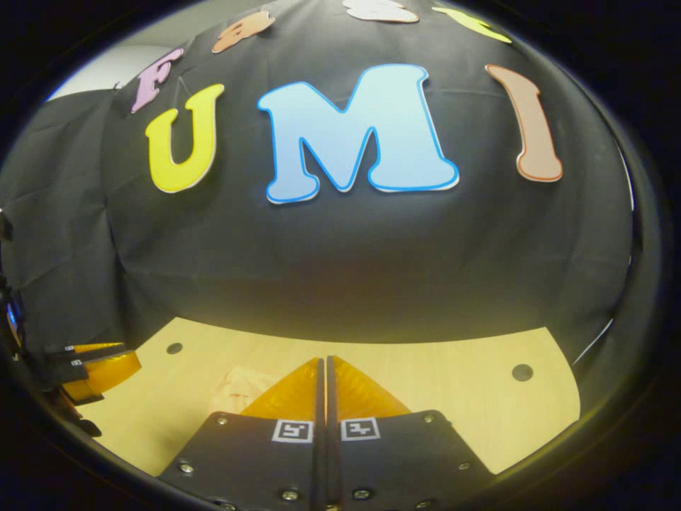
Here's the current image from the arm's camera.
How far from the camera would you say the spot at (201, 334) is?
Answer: 20.9 inches
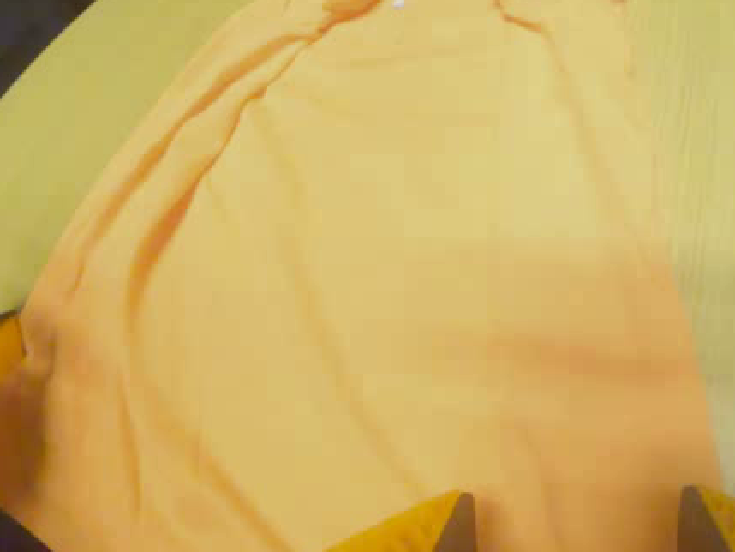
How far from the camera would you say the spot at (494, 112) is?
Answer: 9.1 inches
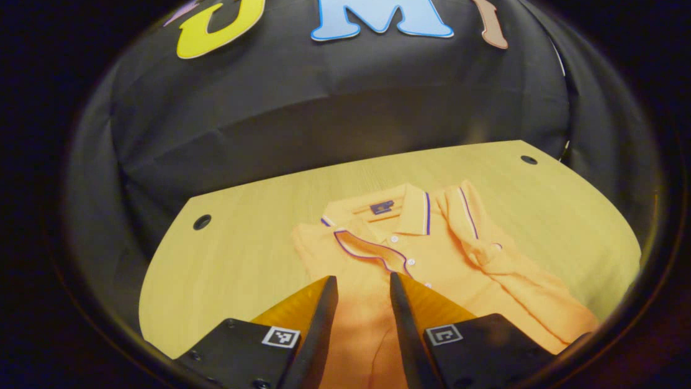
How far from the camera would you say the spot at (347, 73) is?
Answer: 15.6 inches
